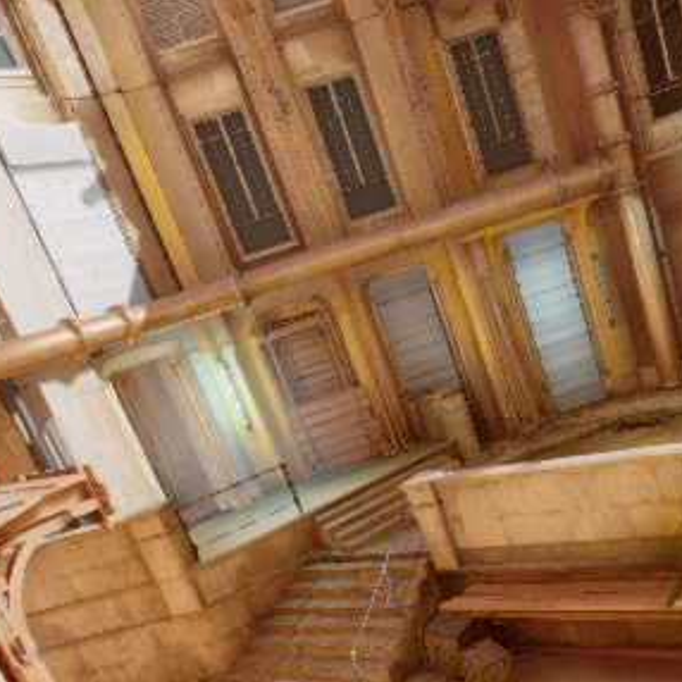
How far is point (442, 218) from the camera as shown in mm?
15005

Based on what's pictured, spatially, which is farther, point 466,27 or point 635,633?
point 466,27

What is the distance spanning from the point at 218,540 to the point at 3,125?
770 cm

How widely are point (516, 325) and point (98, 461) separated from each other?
8.40 metres

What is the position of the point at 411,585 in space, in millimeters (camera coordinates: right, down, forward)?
(1058, 3745, 11308)

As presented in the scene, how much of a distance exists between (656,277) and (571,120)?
3.58m

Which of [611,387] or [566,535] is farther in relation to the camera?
[611,387]

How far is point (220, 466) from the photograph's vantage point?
16.1m

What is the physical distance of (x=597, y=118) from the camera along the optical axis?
14853 millimetres

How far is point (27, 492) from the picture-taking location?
9.08 metres

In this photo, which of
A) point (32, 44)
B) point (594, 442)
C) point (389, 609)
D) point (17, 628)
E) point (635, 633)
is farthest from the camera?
point (32, 44)

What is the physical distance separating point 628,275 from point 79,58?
11.0m

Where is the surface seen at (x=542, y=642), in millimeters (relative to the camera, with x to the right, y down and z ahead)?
(2944, 4454, 10438)

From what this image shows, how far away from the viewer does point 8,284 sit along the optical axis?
552 inches

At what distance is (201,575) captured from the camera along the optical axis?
1283 cm

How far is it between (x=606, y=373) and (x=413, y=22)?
25.7ft

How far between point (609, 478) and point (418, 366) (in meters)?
7.65

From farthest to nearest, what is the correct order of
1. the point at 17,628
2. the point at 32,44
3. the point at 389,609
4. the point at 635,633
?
1. the point at 32,44
2. the point at 389,609
3. the point at 635,633
4. the point at 17,628

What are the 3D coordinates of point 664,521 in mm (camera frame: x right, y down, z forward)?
(4026, 2210, 8787)

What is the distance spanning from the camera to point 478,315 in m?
15.9

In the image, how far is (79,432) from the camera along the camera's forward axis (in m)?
14.0

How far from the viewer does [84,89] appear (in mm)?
16076

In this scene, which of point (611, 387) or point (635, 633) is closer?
point (635, 633)
